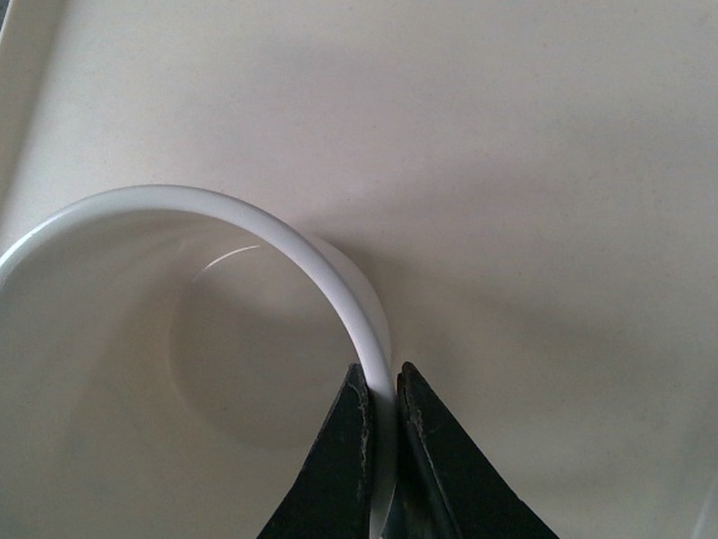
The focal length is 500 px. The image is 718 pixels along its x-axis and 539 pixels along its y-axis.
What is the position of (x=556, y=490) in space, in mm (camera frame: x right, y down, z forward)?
(66, 74, 167)

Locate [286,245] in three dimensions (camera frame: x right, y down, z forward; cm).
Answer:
(-1.3, -0.4, 8.8)

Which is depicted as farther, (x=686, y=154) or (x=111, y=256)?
(x=686, y=154)

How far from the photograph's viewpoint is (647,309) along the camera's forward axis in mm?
166

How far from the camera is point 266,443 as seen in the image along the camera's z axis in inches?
6.78

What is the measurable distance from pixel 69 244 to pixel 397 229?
10.8cm

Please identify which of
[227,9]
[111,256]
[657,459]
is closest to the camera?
[111,256]

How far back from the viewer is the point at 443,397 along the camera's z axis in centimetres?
17.3

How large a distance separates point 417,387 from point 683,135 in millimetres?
140

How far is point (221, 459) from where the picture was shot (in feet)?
0.521

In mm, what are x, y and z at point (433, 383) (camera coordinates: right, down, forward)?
(26, 39, 174)

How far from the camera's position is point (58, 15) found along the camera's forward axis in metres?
0.198

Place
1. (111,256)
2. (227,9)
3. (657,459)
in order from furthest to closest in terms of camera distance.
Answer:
(227,9), (657,459), (111,256)

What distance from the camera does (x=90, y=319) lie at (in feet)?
0.425

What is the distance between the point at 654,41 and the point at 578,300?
91mm

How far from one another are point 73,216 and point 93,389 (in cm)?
6.4

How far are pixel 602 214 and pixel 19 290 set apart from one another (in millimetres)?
169

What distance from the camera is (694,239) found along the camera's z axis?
0.542ft

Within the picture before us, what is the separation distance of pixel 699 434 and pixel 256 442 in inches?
5.76

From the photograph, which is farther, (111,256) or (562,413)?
(562,413)

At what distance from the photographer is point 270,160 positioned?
0.605 feet

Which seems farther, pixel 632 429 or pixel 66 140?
pixel 66 140

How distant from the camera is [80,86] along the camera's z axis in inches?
7.71
